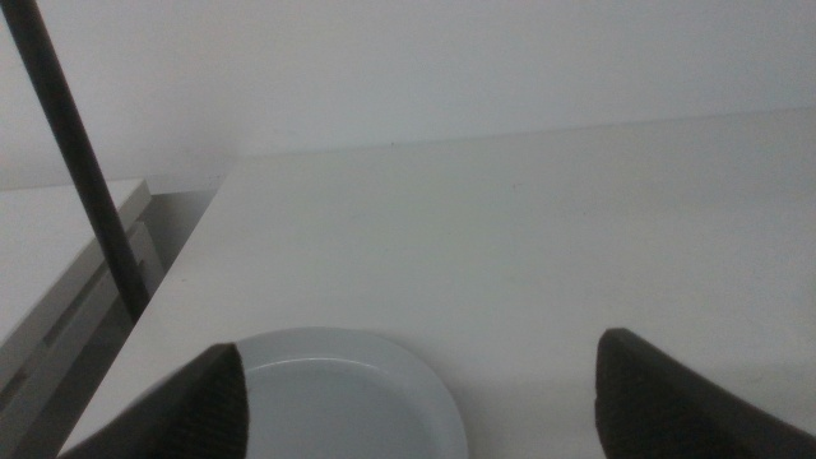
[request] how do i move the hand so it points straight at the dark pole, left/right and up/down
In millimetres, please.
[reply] left 224 mm, up 57 mm
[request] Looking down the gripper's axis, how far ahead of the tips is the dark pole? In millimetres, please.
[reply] 259 mm
